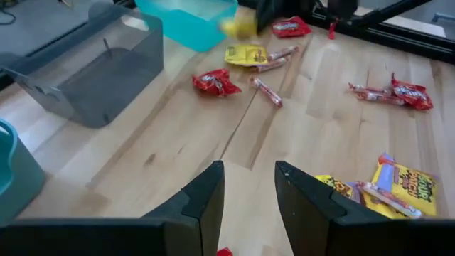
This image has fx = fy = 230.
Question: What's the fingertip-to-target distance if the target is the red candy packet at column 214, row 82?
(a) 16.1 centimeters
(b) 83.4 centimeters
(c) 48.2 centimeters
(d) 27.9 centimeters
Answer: (d) 27.9 centimeters

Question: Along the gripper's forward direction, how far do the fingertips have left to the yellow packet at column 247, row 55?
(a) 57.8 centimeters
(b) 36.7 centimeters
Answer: (b) 36.7 centimeters

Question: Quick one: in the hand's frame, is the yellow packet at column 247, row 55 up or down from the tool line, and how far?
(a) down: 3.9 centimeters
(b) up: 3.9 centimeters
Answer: (b) up: 3.9 centimeters

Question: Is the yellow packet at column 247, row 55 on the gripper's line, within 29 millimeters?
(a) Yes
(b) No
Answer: (b) No

